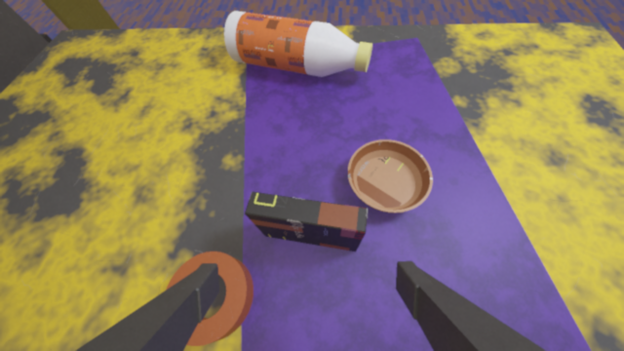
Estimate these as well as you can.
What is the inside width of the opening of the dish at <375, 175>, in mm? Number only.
69
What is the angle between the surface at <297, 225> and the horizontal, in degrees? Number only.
89
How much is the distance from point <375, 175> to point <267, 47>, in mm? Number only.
192
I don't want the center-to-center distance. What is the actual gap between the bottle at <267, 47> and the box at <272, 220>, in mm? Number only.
175
